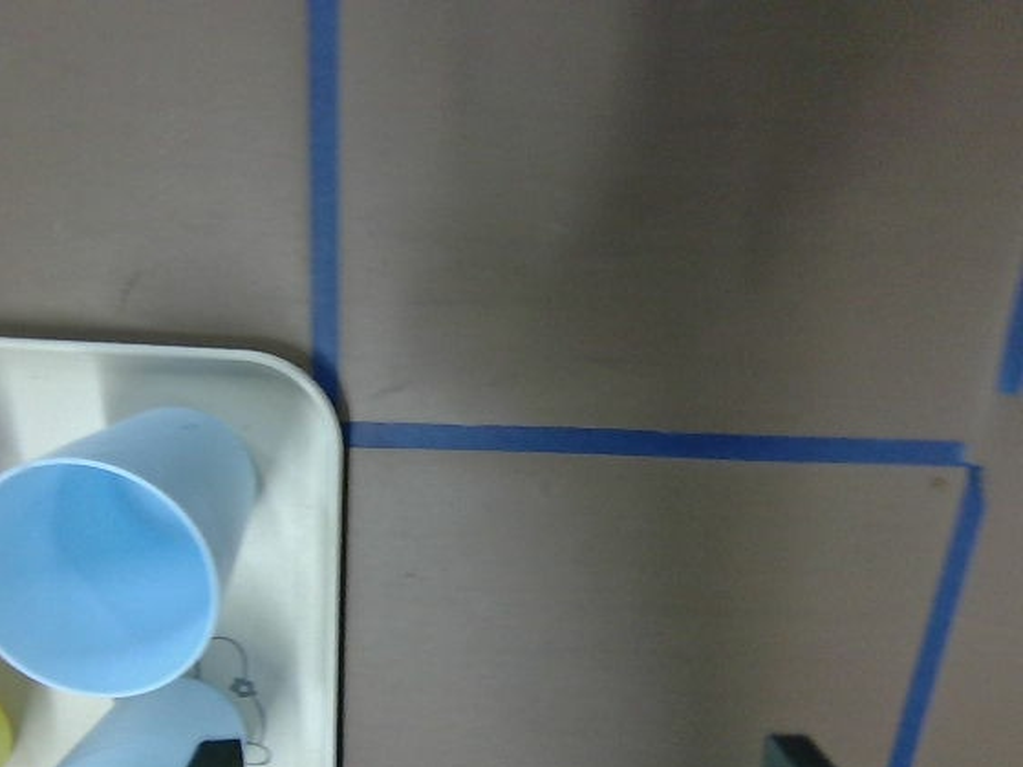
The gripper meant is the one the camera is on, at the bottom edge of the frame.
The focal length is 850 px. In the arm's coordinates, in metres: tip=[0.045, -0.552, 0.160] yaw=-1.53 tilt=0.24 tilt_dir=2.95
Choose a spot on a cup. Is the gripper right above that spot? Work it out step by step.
Cup: pixel (97, 550)
Where the gripper would land: (498, 455)
Gap right in the image: about -0.135 m
Gap up in the image: about -0.021 m
Image right, in the arm's axes = (cos(yaw), sin(yaw)) = (cos(-1.53), sin(-1.53)) = (0.041, -0.999)
Image up, in the arm's axes = (-sin(yaw), cos(yaw)) = (0.999, 0.041)
Move = gap right * image right + gap up * image up = -0.135 * (0.041, -0.999) + (-0.021) * (0.999, 0.041) = (-0.027, 0.134) m
Target = tip + move = (0.045, -0.552) + (-0.027, 0.134) = (0.018, -0.418) m
Distance to move = sqrt((-0.027)^2 + 0.134^2) = 0.137 m
Lined up (within 0.02 m)? 0.137 >= 0.02, so no
